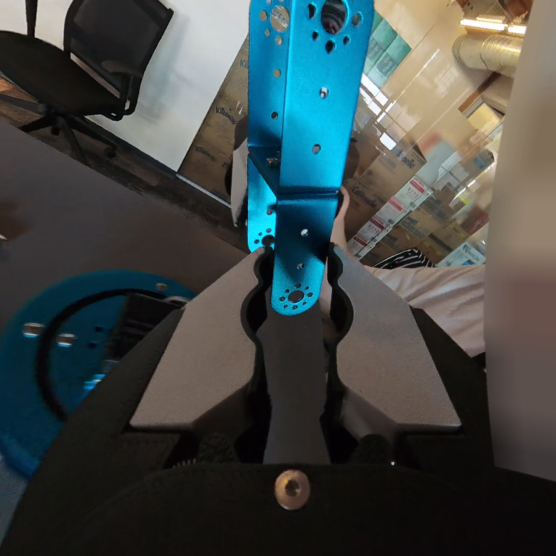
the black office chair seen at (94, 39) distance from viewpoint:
70.9 inches.
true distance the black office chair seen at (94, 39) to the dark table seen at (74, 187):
82.4 inches.
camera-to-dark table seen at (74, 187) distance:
12.7 inches.
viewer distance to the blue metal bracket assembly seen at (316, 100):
3.7 inches.
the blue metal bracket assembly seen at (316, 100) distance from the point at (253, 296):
2.5 inches.
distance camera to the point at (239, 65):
79.4 inches.
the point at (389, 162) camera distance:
95.7 inches.
